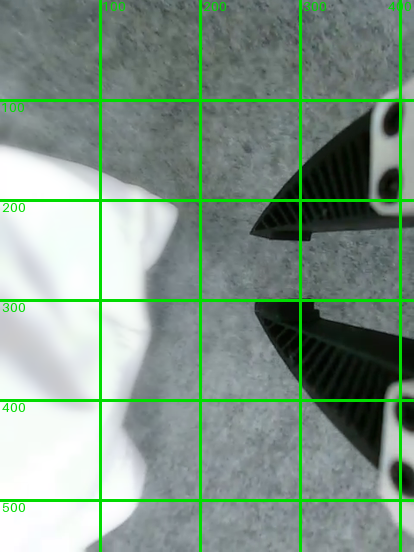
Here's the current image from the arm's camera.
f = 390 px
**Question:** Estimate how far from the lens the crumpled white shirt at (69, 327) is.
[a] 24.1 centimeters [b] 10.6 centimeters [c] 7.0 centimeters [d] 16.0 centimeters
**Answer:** [b]

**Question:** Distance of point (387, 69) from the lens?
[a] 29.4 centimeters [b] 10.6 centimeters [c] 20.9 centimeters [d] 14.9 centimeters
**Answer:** [c]

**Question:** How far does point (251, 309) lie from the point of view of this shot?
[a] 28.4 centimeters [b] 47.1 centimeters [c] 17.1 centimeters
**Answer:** [c]

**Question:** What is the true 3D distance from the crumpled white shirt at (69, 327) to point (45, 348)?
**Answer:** 0.9 centimeters

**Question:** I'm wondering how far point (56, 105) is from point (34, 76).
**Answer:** 1.1 centimeters

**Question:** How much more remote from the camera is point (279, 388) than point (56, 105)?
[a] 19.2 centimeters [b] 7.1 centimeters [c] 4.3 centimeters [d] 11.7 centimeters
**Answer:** [c]

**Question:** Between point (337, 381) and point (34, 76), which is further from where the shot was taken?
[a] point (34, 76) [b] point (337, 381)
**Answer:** [a]

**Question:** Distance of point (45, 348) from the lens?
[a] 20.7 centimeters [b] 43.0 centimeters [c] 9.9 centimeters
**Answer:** [c]

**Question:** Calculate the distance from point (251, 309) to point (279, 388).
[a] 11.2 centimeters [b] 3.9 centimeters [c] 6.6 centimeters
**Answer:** [b]

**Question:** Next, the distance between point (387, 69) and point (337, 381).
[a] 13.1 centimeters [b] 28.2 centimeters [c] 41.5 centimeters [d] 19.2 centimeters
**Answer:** [d]

